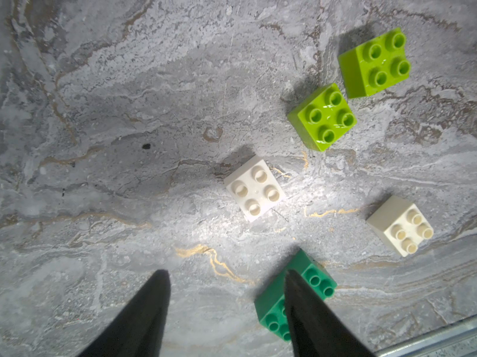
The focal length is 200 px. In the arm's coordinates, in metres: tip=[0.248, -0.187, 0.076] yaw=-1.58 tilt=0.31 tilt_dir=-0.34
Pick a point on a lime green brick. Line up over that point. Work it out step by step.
Lime green brick: pixel (321, 119)
Spot straight below the gripper: (219, 221)
Gap right in the image ≈ 0.067 m
Gap up in the image ≈ 0.074 m
Image right, in the arm's axes = (cos(yaw), sin(yaw)) = (cos(-1.58), sin(-1.58)) = (-0.009, -1.000)
Image up, in the arm's axes = (-sin(yaw), cos(yaw)) = (1.000, -0.009)
Move = gap right · image right + gap up · image up = 0.067 · (-0.009, -1.000) + 0.074 · (1.000, -0.009) = (0.073, -0.068) m
Target = tip + move = (0.248, -0.187) + (0.073, -0.068) = (0.321, -0.255) m
Length of the move = √(0.073² + (-0.068)²) = 0.100 m
Lined up already (within 0.02 m)? 0.100 ≥ 0.02, so no
